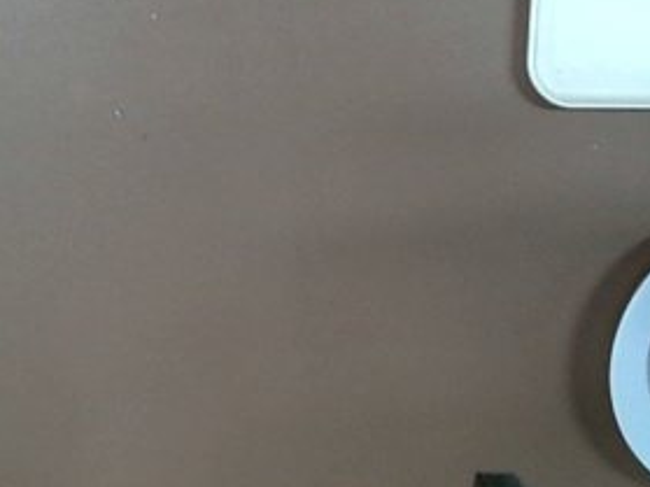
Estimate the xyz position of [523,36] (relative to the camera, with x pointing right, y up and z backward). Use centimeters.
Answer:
(14.0, 14.7, -64.1)

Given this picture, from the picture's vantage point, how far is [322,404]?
26.83 inches

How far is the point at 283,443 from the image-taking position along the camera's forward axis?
0.684m

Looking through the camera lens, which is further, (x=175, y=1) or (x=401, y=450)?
(x=401, y=450)

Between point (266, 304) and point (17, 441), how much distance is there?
0.208 meters

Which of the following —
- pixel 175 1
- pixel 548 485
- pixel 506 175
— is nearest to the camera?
pixel 175 1

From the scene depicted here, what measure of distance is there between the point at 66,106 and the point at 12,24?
2.57 inches

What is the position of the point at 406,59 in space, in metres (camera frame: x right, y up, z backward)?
(0.057, 0.130, -0.633)

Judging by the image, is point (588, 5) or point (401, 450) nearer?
point (588, 5)

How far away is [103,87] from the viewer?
60.8 cm

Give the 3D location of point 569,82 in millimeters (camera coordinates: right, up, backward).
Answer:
(174, 115, -649)

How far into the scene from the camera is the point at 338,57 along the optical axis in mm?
626

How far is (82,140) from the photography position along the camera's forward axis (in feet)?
2.014

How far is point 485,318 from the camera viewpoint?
2.246 ft

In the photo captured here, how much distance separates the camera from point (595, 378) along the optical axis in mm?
708

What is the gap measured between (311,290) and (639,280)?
0.248 meters

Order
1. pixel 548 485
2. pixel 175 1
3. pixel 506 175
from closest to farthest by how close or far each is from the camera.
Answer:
1. pixel 175 1
2. pixel 506 175
3. pixel 548 485

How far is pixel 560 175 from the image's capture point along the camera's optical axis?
0.668m

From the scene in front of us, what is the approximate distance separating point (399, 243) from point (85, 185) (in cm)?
22.8

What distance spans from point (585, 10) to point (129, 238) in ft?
1.184

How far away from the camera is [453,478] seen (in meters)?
0.710

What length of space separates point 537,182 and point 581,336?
0.408ft

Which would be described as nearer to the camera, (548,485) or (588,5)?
(588,5)
